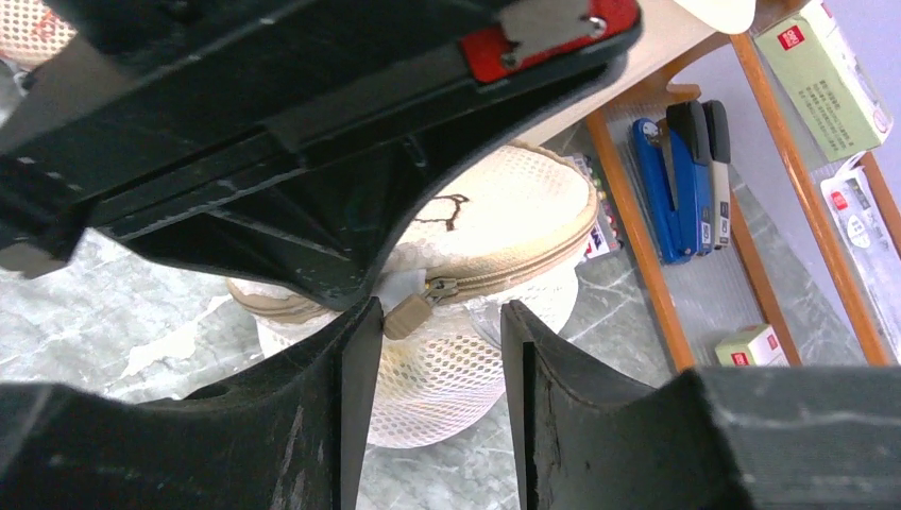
the bag at <489, 250> depth (from camera) - 15.9cm
physical length of the blue stapler at <670, 140> - 14.0cm
the blue stapler at <670, 140> observed depth - 44.0cm
